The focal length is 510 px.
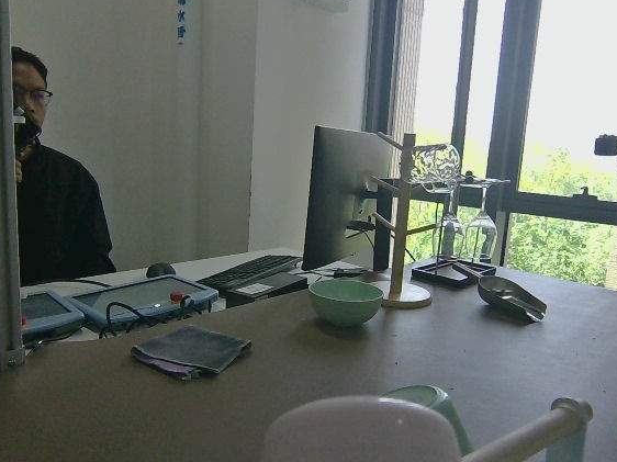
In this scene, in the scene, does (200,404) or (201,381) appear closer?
(200,404)

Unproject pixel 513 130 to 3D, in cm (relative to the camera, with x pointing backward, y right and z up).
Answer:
(-263.1, 106.6, 52.6)

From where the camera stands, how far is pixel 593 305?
1065 millimetres

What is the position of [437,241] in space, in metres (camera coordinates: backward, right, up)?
(-1.250, 0.318, -0.027)

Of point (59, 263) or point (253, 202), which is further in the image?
point (253, 202)

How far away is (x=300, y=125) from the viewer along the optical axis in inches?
107.27

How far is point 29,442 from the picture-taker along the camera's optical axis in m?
0.505

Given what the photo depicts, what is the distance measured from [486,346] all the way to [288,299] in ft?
1.260

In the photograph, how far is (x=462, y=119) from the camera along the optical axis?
56.32 inches

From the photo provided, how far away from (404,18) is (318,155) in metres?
2.348

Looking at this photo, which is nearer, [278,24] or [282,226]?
[278,24]

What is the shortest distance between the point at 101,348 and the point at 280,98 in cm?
203.8

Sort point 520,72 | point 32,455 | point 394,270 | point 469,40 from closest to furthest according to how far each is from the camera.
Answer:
1. point 32,455
2. point 394,270
3. point 469,40
4. point 520,72

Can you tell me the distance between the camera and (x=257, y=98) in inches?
96.99

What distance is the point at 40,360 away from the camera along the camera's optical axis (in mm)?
680

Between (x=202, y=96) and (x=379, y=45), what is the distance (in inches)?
44.60

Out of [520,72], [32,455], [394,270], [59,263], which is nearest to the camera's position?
[32,455]

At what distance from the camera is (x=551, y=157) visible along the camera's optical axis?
2.577 meters

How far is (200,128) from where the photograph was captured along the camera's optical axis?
8.683ft

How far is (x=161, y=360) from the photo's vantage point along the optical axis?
69.3cm

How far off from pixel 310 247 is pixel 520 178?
1.956m

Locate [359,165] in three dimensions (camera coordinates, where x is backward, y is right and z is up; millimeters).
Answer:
(-1271, 127, 164)

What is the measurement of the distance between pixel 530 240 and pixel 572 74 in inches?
33.87
